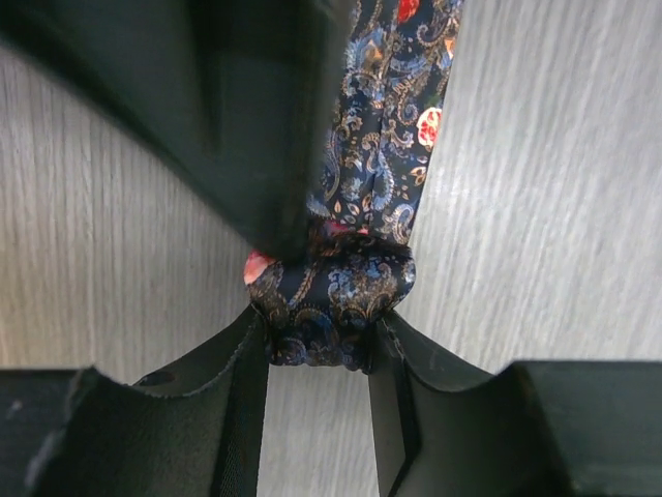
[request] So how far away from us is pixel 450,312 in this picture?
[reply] Along the camera's viewing axis, pixel 450,312 is 0.151 meters out.
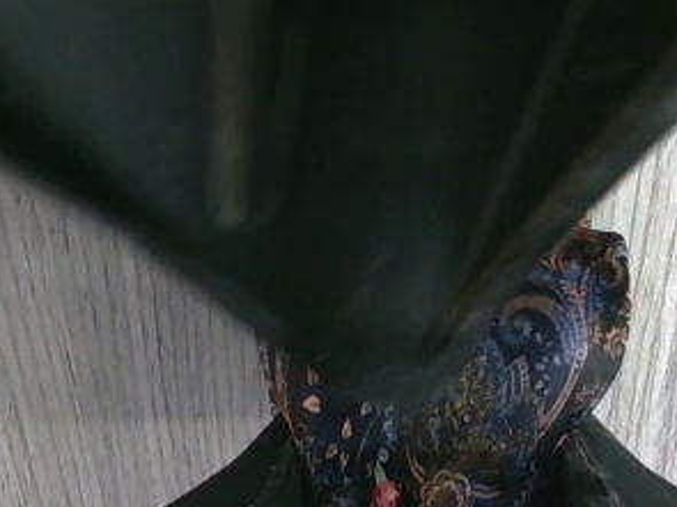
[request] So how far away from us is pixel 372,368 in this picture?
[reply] Along the camera's viewing axis, pixel 372,368 is 0.093 meters out.
